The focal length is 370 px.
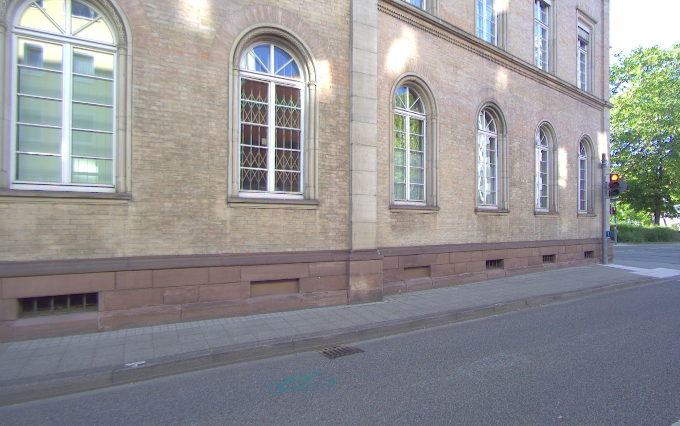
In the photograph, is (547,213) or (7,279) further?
(547,213)

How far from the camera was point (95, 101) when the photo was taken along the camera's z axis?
5.88m

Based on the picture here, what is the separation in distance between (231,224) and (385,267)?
3.25 meters

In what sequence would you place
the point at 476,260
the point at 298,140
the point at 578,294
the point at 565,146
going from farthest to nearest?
the point at 565,146 > the point at 476,260 > the point at 578,294 > the point at 298,140

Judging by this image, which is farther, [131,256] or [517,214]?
[517,214]

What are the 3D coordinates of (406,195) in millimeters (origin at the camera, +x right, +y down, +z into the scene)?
(1516, -387, 8449)

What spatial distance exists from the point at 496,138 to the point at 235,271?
319 inches

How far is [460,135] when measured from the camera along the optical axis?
932cm

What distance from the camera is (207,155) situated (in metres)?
5.88

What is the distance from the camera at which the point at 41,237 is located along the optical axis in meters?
4.98

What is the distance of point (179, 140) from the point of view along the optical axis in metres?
5.72

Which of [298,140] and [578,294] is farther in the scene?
[578,294]

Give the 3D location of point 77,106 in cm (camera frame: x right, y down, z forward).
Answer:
(-394, -154, 578)

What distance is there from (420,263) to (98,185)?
20.4ft

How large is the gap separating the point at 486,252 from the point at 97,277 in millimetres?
8497

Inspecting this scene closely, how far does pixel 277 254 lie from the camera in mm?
6367

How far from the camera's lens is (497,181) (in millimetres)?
10452

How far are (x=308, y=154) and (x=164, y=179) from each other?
7.68ft

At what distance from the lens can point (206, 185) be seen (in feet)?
19.3

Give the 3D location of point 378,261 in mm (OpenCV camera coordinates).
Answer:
(774, 915, 7378)

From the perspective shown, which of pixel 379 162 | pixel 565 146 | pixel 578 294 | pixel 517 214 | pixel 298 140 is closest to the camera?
pixel 298 140

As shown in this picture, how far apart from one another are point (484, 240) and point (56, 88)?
9.23 metres

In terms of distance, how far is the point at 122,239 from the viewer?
5.40m
